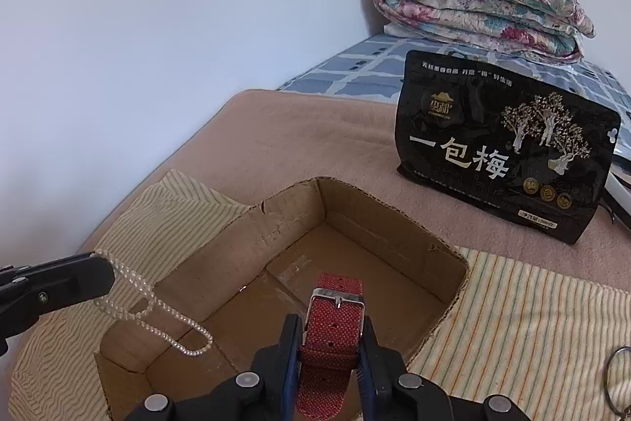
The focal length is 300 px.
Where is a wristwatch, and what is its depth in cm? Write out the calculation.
Location: (333, 335)
Opposite edges: (302, 343), (359, 353)
Span in pixels = sqrt((359 - 302)^2 + (353 - 343)^2) = 58 px
Real span: about 2.0 cm
Depth = focal length * real span / span in pixels = 300 * 2.0 / 58 = 10.3 cm
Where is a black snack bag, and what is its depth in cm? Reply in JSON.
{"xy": [506, 150], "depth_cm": 24.9}
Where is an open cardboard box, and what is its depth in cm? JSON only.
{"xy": [370, 208], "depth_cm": 24.5}
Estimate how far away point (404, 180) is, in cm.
34.3
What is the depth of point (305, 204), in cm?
28.3
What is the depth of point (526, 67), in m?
0.618
